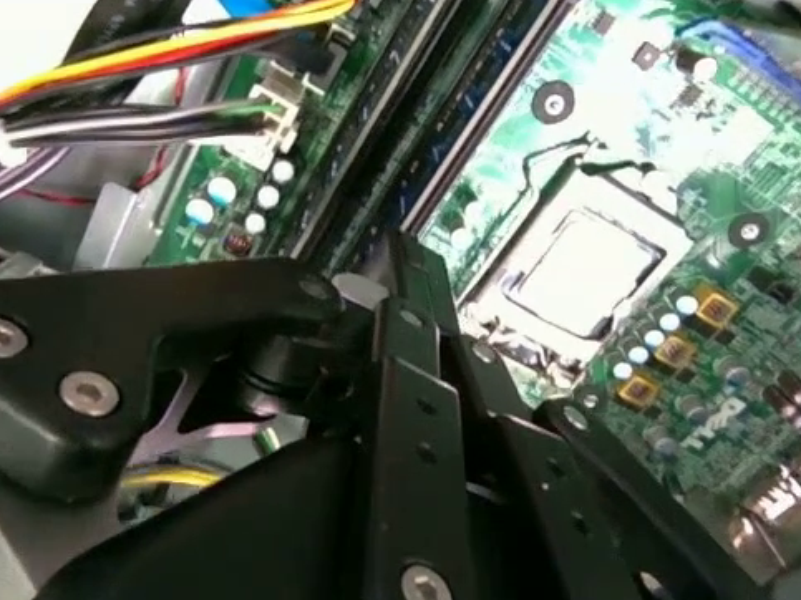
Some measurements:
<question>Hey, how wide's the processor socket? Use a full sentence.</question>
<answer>Side to side, the width of the processor socket is about 2.2 in.</answer>
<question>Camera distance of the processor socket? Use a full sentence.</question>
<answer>As far as I can tell, the processor socket is 7.7 in from the camera.</answer>
